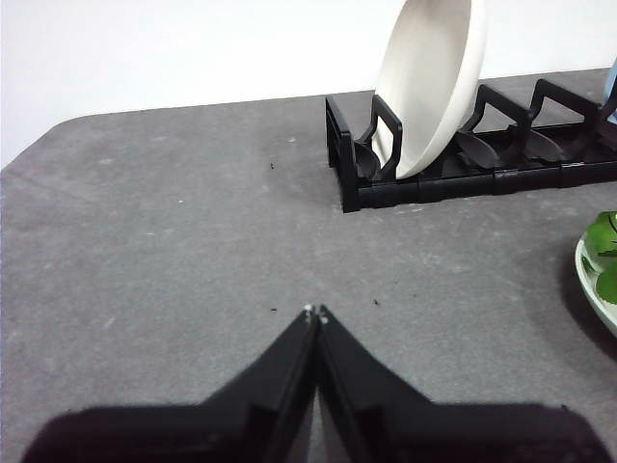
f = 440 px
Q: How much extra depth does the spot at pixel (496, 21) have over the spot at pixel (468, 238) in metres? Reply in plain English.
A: Around 0.357 m deeper.
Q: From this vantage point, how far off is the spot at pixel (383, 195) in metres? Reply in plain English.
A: It's roughly 0.404 m from the lens.
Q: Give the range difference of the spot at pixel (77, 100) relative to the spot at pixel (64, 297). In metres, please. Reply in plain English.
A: The spot at pixel (77, 100) is farther by 0.372 m.
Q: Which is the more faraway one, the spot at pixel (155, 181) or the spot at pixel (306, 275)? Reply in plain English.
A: The spot at pixel (155, 181) sits farther back.
